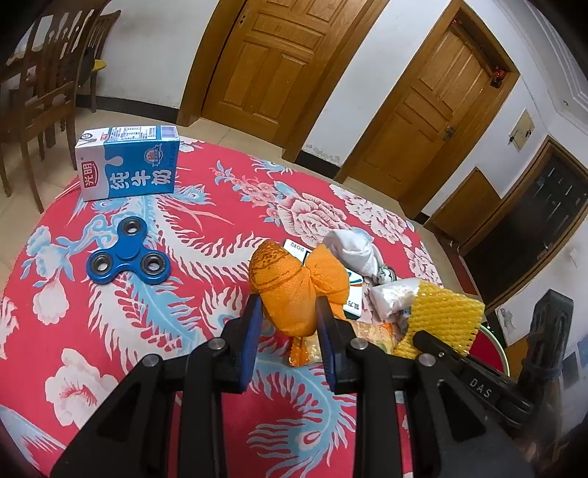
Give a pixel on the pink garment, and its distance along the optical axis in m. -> No pink garment in view, so I can't say.
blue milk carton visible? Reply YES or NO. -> YES.
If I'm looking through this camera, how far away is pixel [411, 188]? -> Maybe 2.05 m.
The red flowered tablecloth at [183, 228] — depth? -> About 0.20 m from the camera.
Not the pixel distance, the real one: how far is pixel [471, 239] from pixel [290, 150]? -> Estimated: 2.33 m.
